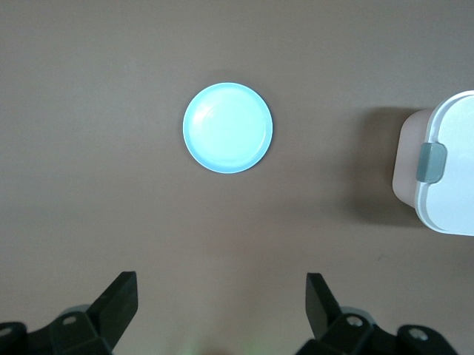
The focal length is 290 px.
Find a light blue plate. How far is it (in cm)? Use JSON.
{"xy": [227, 127], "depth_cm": 60.6}
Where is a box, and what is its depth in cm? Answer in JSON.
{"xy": [445, 166], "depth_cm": 46.4}
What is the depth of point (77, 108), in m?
0.606
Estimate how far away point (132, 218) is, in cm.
64.6
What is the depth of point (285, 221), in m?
0.644
